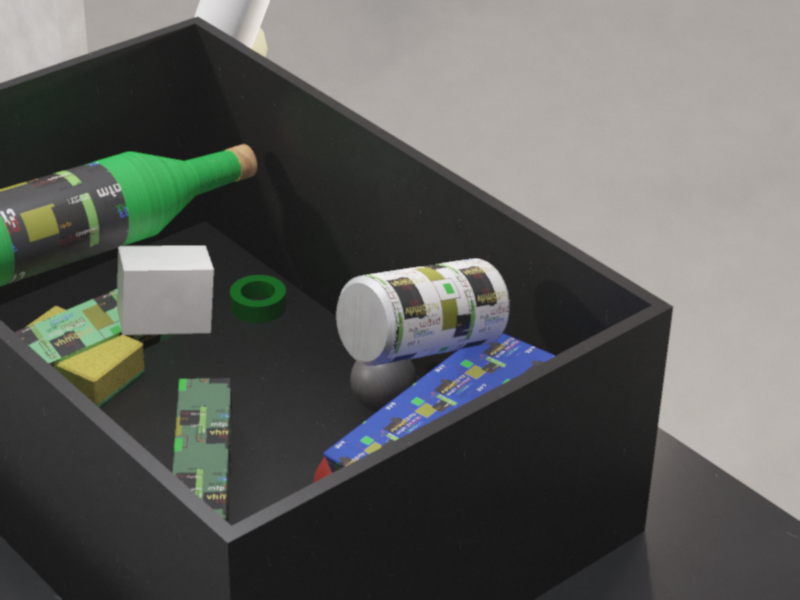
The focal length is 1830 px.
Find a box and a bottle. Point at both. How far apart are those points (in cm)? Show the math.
Box: pixel (205, 440), depth ≈ 147.7 cm
Bottle: pixel (104, 206), depth ≈ 153.9 cm
Difference in the image plane ≈ 21.2 cm
Depth difference = 153.9 - 147.7 = 6.2 cm
Total distance = √(difference in the image plane² + depth difference²) = √(21.2² + 6.2²) = 22.1 cm
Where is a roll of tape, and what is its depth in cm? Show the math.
Location: (261, 307)
Opposite edges: (230, 299), (285, 299)
Apparent size = 285 - 230 = 55 px
True size ≈ 5.0 cm
Distance = focal length × true size / apparent size = 1830 × 5.0 / 55 = 166.4 cm
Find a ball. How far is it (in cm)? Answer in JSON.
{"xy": [381, 382], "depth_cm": 154.2}
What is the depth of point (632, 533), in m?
1.45
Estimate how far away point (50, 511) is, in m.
1.34
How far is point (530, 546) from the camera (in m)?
1.36
